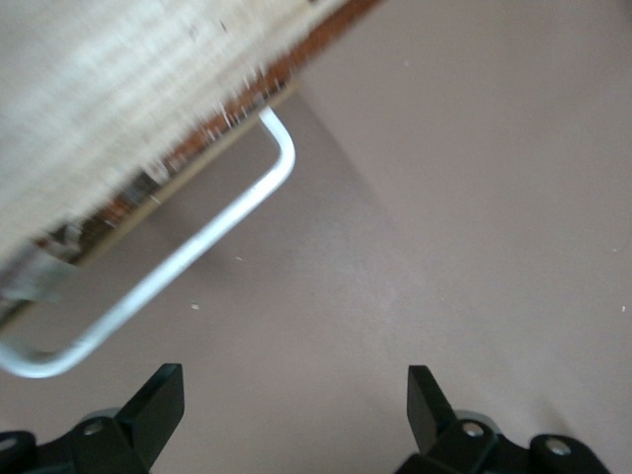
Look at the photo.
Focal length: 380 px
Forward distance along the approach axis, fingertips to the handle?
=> 0.032 meters
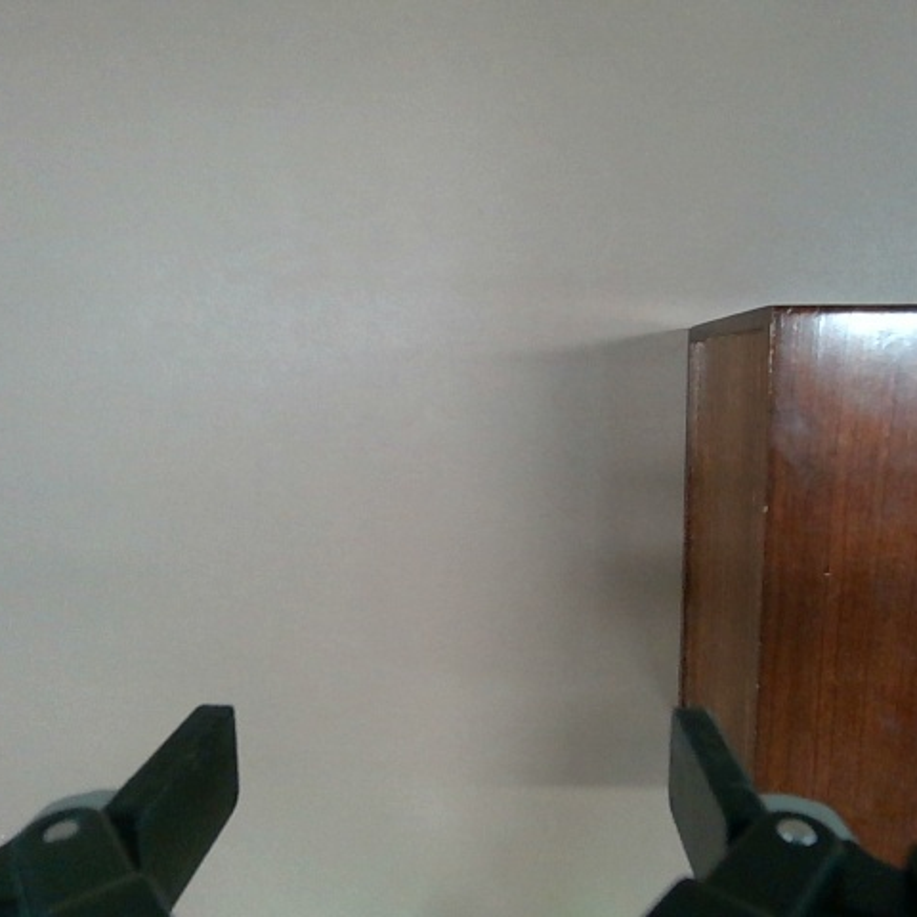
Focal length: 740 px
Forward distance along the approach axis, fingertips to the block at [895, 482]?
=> 0.253 meters
